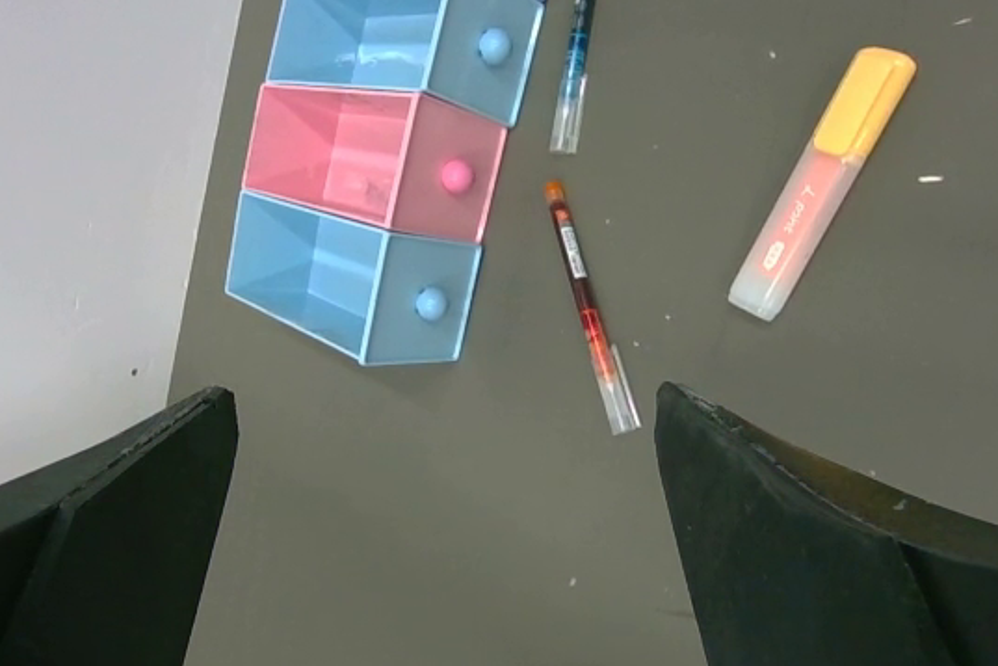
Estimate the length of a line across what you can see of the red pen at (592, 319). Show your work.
Physical size ~ 14.0 cm
Endpoints: (548, 184), (628, 430)
Apparent size = sqrt((628 - 548)**2 + (430 - 184)**2) = 259 px
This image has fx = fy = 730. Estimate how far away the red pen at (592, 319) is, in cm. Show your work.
Depth = focal length * physical size / apparent size = 730 * 14.0 / 259 = 39.5 cm
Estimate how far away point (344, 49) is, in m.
0.529
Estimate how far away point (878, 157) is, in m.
0.297
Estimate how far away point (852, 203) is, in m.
0.303
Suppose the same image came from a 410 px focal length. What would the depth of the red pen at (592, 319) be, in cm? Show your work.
Depth = focal length * physical size / apparent size = 410 * 14.0 / 259 = 22.2 cm
